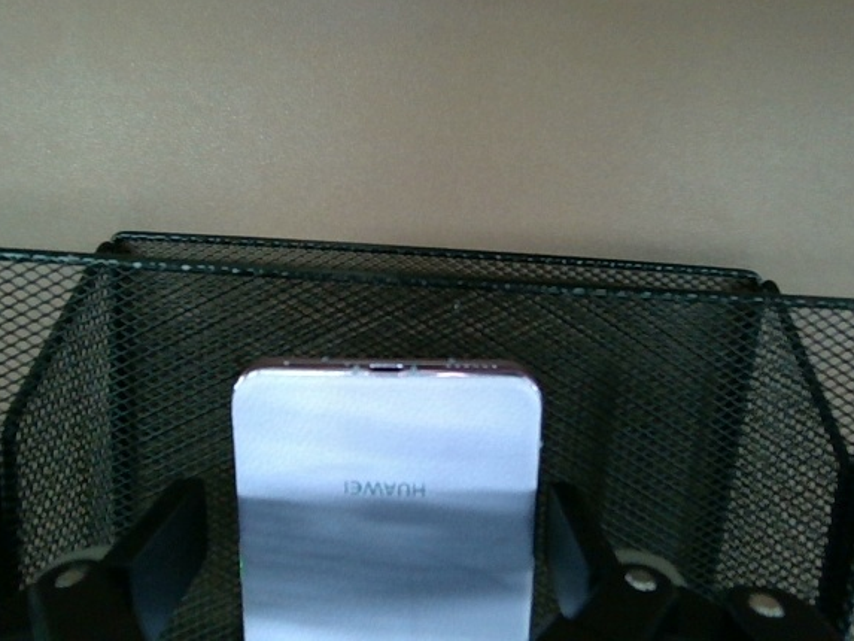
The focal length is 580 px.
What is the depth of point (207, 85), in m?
0.20
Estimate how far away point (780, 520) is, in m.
0.20
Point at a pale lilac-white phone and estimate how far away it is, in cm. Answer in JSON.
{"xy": [386, 509], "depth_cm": 13.5}
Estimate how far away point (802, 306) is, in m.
0.15
